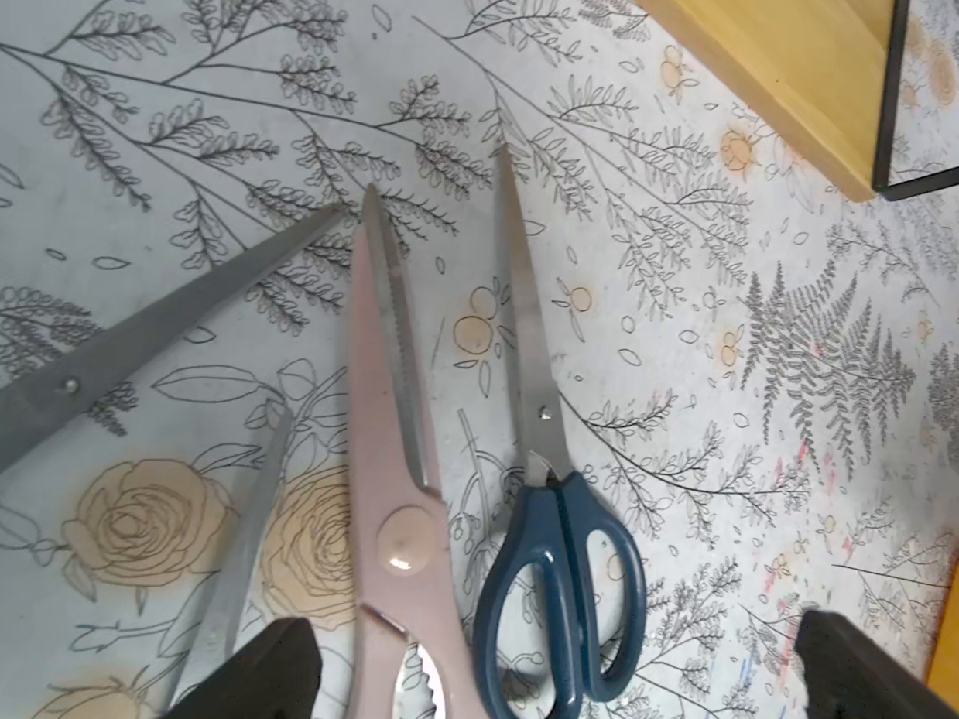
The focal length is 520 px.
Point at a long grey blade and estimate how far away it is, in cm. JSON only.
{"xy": [391, 278], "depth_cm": 14.1}
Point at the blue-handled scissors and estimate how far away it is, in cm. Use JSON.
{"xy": [556, 517], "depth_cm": 15.9}
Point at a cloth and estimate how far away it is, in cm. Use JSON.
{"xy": [101, 72], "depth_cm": 11.4}
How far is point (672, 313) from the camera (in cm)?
20.4
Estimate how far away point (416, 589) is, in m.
0.140
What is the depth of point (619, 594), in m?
0.185
